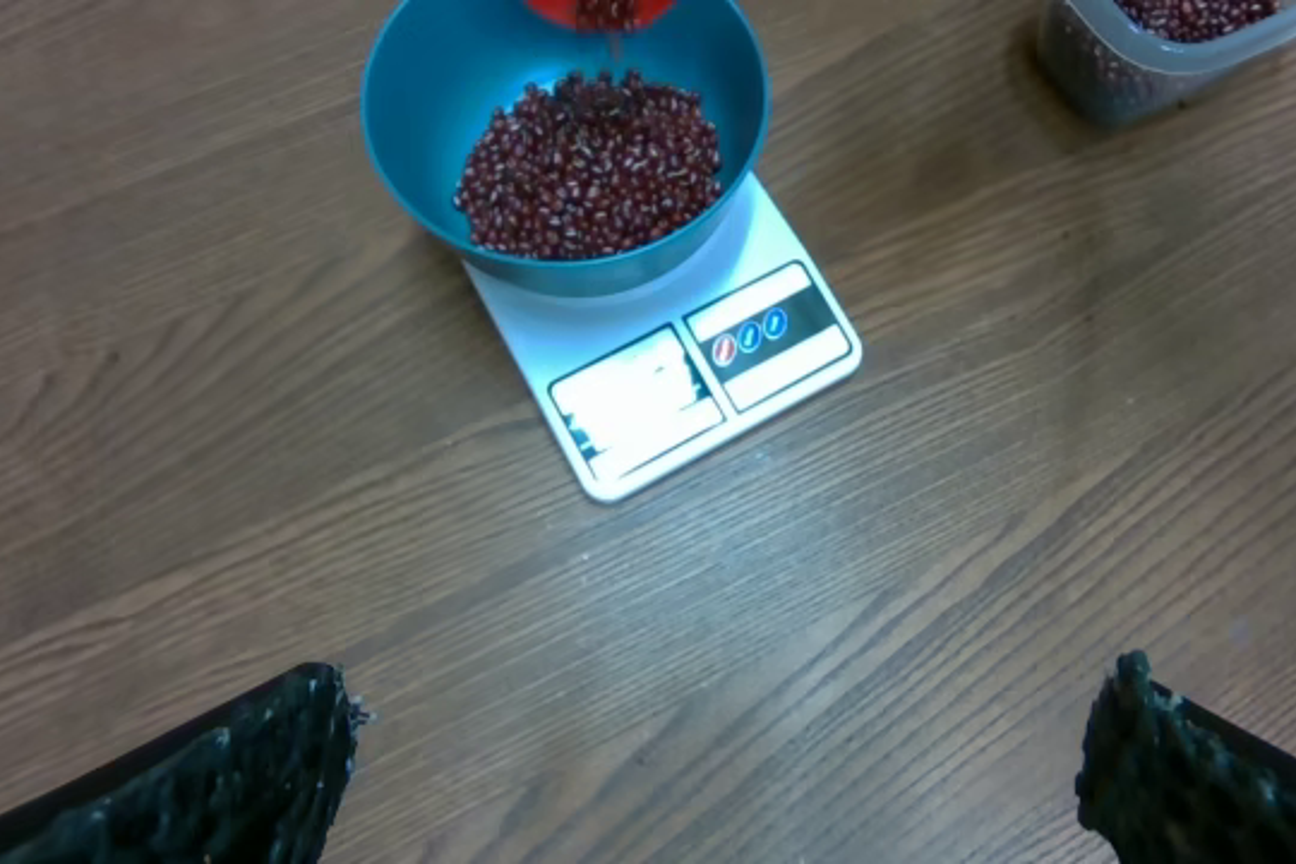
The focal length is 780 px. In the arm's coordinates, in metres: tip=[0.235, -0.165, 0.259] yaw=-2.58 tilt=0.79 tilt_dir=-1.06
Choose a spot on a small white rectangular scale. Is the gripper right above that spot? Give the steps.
Small white rectangular scale: at (663, 363)
Going straight down, the gripper lands at: (694, 701)
Offset right in the image ≈ -0.019 m
Offset up in the image ≈ 0.154 m
Image right, in the arm's axes = (cos(yaw), sin(yaw)) = (cos(-2.58), sin(-2.58)) = (-0.846, -0.533)
Image up, in the arm's axes = (-sin(yaw), cos(yaw)) = (0.533, -0.846)
Move = offset right * image right + offset up * image up = -0.019 * (-0.846, -0.533) + 0.154 * (0.533, -0.846) = (0.098, -0.120) m
New position = tip + move = (0.235, -0.165) + (0.098, -0.120) = (0.333, -0.285) m
Distance to move = sqrt(0.098^2 + (-0.120)^2) = 0.155 m
Lined up (within 0.02 m)? 0.155 >= 0.02, so no
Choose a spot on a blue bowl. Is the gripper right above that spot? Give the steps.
Blue bowl: at (459, 51)
Going straight down, the gripper lands at: (694, 701)
Offset right in the image ≈ -0.118 m
Offset up in the image ≈ 0.282 m
Image right, in the arm's axes = (cos(yaw), sin(yaw)) = (cos(-2.58), sin(-2.58)) = (-0.846, -0.533)
Image up, in the arm's axes = (-sin(yaw), cos(yaw)) = (0.533, -0.846)
Move = offset right * image right + offset up * image up = -0.118 * (-0.846, -0.533) + 0.282 * (0.533, -0.846) = (0.250, -0.176) m
New position = tip + move = (0.235, -0.165) + (0.250, -0.176) = (0.485, -0.341) m
Distance to move = sqrt(0.250^2 + (-0.176)^2) = 0.306 m
Lined up (within 0.02 m)? 0.306 >= 0.02, so no
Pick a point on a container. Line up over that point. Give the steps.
Container: at (1122, 73)
Going straight down, the gripper lands at: (694, 701)
Offset right in the image ≈ 0.212 m
Offset up in the image ≈ 0.311 m
Image right, in the arm's axes = (cos(yaw), sin(yaw)) = (cos(-2.58), sin(-2.58)) = (-0.846, -0.533)
Image up, in the arm's axes = (-sin(yaw), cos(yaw)) = (0.533, -0.846)
Move = offset right * image right + offset up * image up = 0.212 * (-0.846, -0.533) + 0.311 * (0.533, -0.846) = (-0.014, -0.376) m
New position = tip + move = (0.235, -0.165) + (-0.014, -0.376) = (0.221, -0.541) m
Distance to move = sqrt((-0.014)^2 + (-0.376)^2) = 0.376 m
Already lined up (within 0.02 m)? 0.376 >= 0.02, so no
